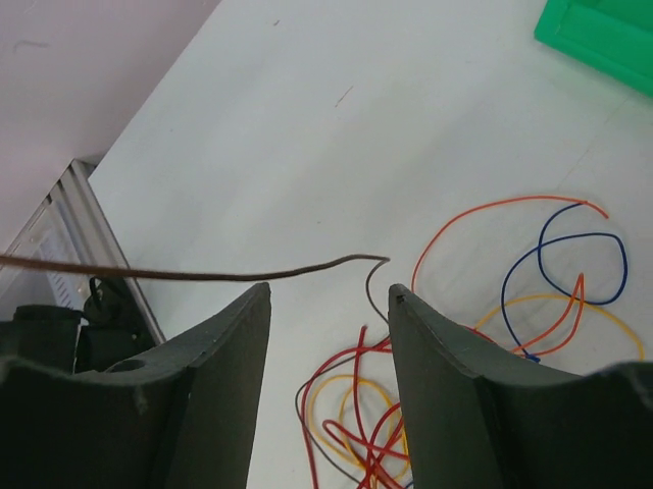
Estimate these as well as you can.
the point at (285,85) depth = 41.7 centimetres
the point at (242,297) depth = 12.6 centimetres
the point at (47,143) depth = 54.0 centimetres
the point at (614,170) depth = 26.8 centimetres
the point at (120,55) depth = 51.4 centimetres
